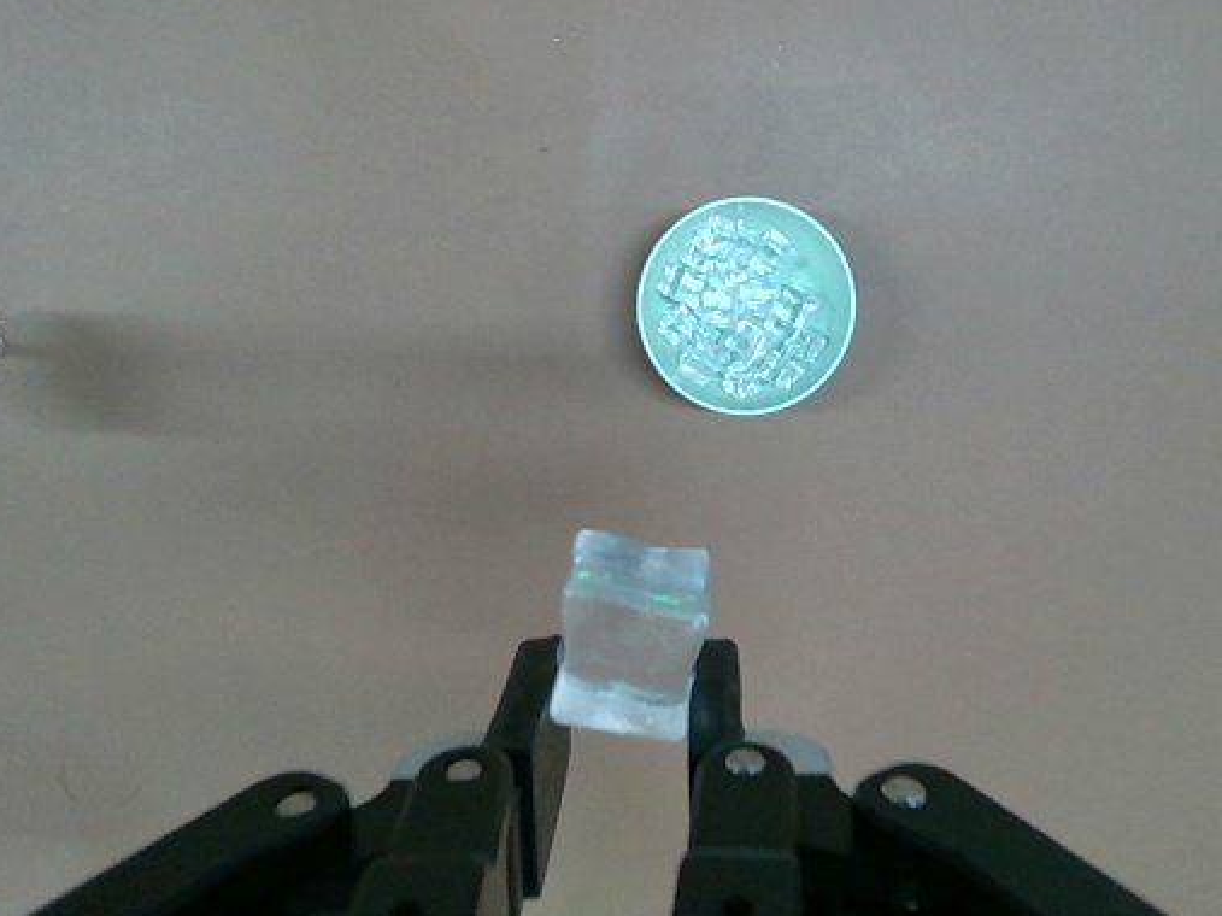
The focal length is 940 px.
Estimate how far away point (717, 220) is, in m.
0.588
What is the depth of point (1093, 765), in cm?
67.2
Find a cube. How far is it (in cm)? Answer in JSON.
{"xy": [630, 630], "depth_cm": 14.9}
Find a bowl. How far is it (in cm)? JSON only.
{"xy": [649, 304], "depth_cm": 58.9}
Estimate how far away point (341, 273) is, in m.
0.621
